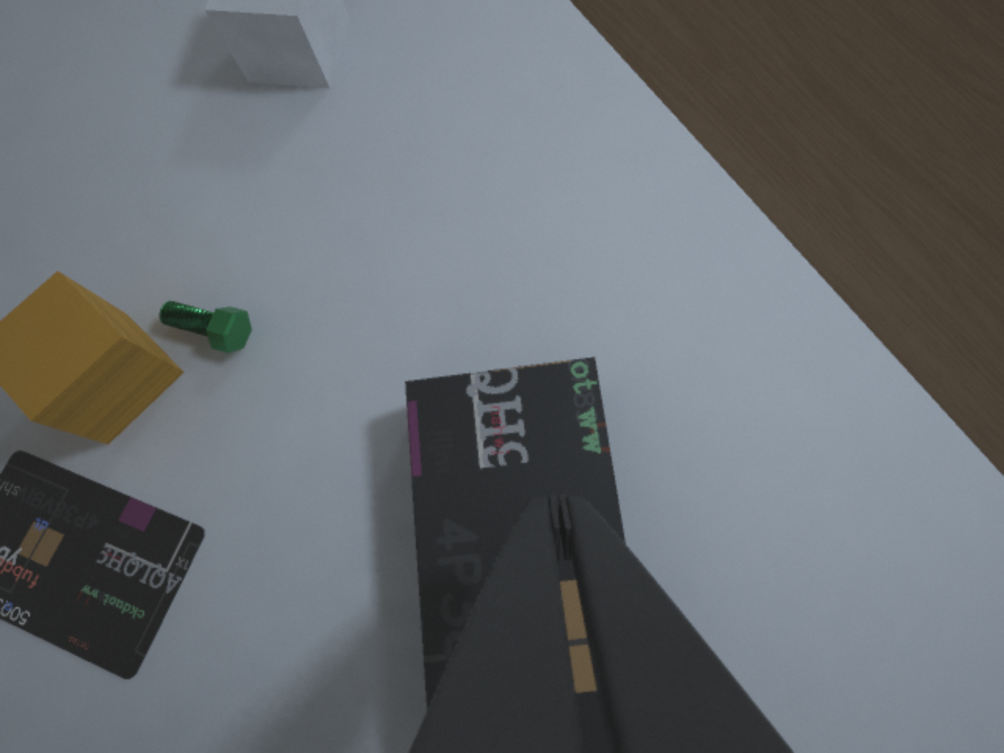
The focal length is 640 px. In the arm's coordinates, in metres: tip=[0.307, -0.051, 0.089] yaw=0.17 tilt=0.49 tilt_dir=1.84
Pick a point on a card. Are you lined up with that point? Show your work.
Card: pixel (88, 563)
Going straight down, the gripper lands at: (555, 523)
Gap right in the picture: about -0.166 m
Gap up in the picture: about -0.012 m
Picture right, in the arm's axes = (cos(yaw), sin(yaw)) = (cos(0.17), sin(0.17)) = (0.986, 0.169)
Picture up, in the arm's axes = (-sin(yaw), cos(yaw)) = (-0.169, 0.986)
Move = gap right * picture right + gap up * picture up = -0.166 * (0.986, 0.169) + (-0.012) * (-0.169, 0.986) = (-0.162, -0.040) m
Goal = tip + move = (0.307, -0.051) + (-0.162, -0.040) = (0.145, -0.091) m
Length of the move = sqrt((-0.162)^2 + (-0.040)^2) = 0.167 m
Lined up (within 0.02 m)? 0.167 >= 0.02, so no
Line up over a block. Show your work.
Block: pixel (80, 361)
Going straight down, the gripper lands at: (555, 523)
Gap right in the picture: about -0.156 m
Gap up in the picture: about 0.051 m
Picture right, in the arm's axes = (cos(yaw), sin(yaw)) = (cos(0.17), sin(0.17)) = (0.986, 0.169)
Picture up, in the arm's axes = (-sin(yaw), cos(yaw)) = (-0.169, 0.986)
Move = gap right * picture right + gap up * picture up = -0.156 * (0.986, 0.169) + 0.051 * (-0.169, 0.986) = (-0.162, 0.024) m
Goal = tip + move = (0.307, -0.051) + (-0.162, 0.024) = (0.145, -0.027) m
Length of the move = sqrt((-0.162)^2 + 0.024^2) = 0.164 m
Already lined up (within 0.02 m)? 0.164 >= 0.02, so no
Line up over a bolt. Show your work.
Bolt: pixel (217, 325)
Going straight down, the gripper lands at: (555, 523)
Gap right in the picture: about -0.123 m
Gap up in the picture: about 0.073 m
Picture right, in the arm's axes = (cos(yaw), sin(yaw)) = (cos(0.17), sin(0.17)) = (0.986, 0.169)
Picture up, in the arm's axes = (-sin(yaw), cos(yaw)) = (-0.169, 0.986)
Move = gap right * picture right + gap up * picture up = -0.123 * (0.986, 0.169) + 0.073 * (-0.169, 0.986) = (-0.134, 0.051) m
Goal = tip + move = (0.307, -0.051) + (-0.134, 0.051) = (0.173, 0.000) m
Length of the move = sqrt((-0.134)^2 + 0.051^2) = 0.143 m
Already lined up (within 0.02 m)? 0.143 >= 0.02, so no
